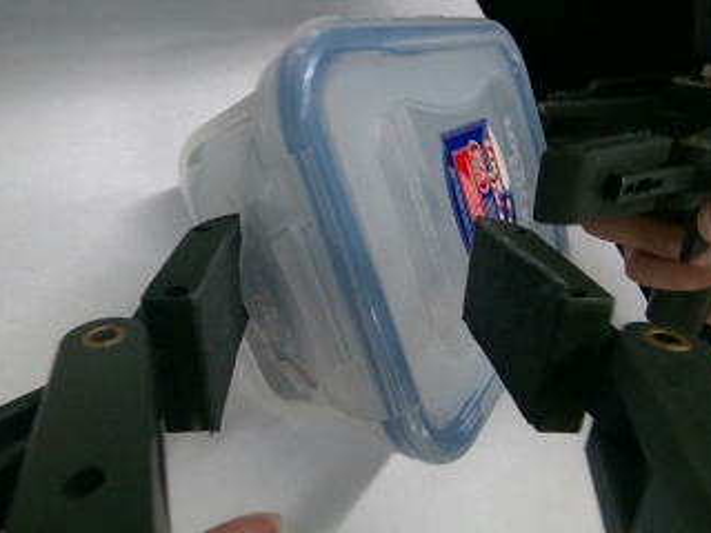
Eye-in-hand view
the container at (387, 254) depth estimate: 11 centimetres.
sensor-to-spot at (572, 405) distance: 8 centimetres.
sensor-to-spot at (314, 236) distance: 9 centimetres.
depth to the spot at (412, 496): 16 centimetres.
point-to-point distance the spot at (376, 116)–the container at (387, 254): 3 centimetres.
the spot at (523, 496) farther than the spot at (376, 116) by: 9 centimetres.
